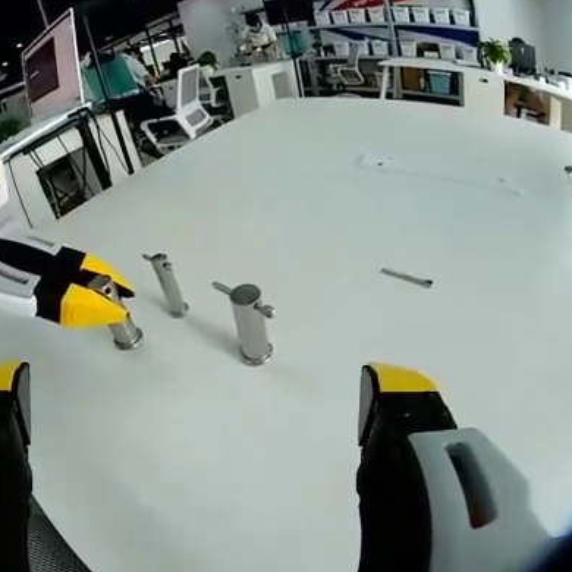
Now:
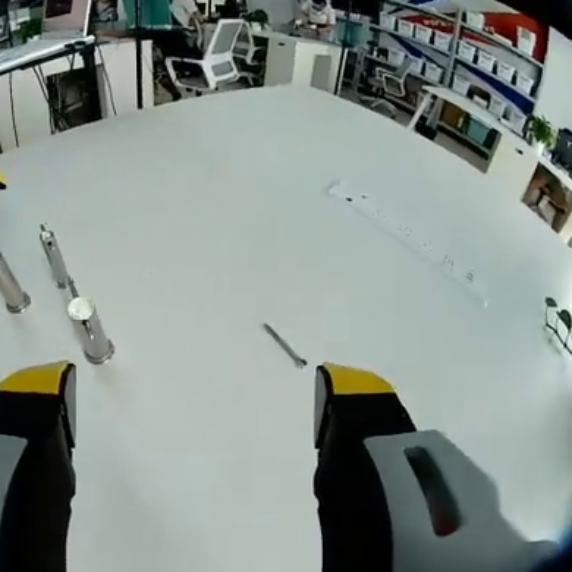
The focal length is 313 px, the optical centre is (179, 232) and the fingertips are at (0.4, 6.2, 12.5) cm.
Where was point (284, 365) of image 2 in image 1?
[416, 292]
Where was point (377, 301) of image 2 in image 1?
[448, 222]
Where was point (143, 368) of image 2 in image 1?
[304, 349]
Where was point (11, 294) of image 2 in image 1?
[123, 331]
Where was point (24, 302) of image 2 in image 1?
[136, 337]
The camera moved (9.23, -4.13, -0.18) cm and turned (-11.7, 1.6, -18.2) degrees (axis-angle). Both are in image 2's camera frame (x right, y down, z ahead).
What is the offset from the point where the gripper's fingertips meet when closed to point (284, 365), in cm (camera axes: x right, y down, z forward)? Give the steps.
Same point in image 1: (416, 292)
Lens distortion: too large to triangulate
Estimated depth: about 22.7 cm
Right of the camera: about 8.5 cm
Down from the camera: about 10.8 cm
Offset = (right, down, depth) - fingertips = (8.5, 10.8, 22.7) - (0.4, 6.2, 12.5) = (8.1, 4.6, 10.2) cm
Would closing now pinch that exact spot? no
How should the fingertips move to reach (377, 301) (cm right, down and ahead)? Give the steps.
Same point in image 1: (448, 222)
Lens distortion: too large to triangulate
Estimated depth: about 27.1 cm
Right of the camera: about 20.5 cm
Down from the camera: about 7.1 cm
Offset = (right, down, depth) - fingertips = (20.5, 7.1, 27.1) - (0.4, 6.2, 12.5) = (20.1, 0.9, 14.6) cm
Would closing now pinch that exact spot? no
